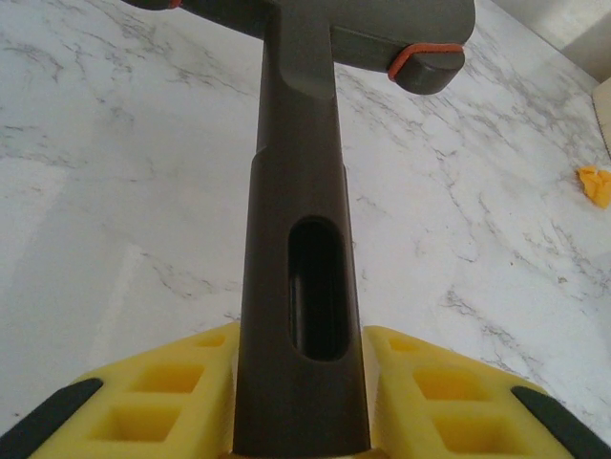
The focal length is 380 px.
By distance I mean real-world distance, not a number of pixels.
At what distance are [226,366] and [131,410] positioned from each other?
0.019 metres

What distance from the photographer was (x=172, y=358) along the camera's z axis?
0.244 ft

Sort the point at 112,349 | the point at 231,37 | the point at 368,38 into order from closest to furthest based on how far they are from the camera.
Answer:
the point at 368,38 → the point at 112,349 → the point at 231,37

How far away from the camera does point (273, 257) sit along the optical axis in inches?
2.84

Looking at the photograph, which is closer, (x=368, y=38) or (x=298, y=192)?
(x=298, y=192)

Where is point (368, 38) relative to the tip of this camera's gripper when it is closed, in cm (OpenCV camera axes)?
(1.9, -8.8, 1.9)

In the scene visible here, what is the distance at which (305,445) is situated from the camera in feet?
0.200

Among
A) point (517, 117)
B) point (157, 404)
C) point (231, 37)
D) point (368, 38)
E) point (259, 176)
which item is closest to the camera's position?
point (157, 404)

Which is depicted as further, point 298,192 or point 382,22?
point 382,22

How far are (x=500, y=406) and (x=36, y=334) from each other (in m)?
0.158

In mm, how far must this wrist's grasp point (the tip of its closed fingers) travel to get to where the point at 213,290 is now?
96

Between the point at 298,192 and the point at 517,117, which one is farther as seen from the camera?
the point at 517,117

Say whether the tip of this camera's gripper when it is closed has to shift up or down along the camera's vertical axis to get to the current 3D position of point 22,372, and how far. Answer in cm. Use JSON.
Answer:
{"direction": "down", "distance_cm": 2.3}

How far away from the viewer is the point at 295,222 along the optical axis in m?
0.075

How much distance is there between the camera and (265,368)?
0.066 m

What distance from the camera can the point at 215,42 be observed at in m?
0.240

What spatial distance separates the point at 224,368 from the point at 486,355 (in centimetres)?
23.1

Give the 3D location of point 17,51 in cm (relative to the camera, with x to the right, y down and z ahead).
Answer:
(-13.8, -8.5, 17.8)

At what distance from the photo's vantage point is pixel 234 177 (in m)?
0.209

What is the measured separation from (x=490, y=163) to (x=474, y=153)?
2.1 centimetres

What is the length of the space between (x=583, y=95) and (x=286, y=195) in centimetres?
63.6

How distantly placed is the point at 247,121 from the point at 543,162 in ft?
1.094

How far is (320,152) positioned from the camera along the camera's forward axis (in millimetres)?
83

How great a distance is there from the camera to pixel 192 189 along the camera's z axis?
19.4cm

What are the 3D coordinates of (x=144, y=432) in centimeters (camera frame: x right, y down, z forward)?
(-2.7, 3.5, 6.2)

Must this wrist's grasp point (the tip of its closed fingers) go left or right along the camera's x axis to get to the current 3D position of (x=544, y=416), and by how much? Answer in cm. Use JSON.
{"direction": "right", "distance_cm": 3.7}

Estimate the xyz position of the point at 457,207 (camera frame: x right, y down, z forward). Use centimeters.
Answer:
(12.1, -1.6, 29.5)
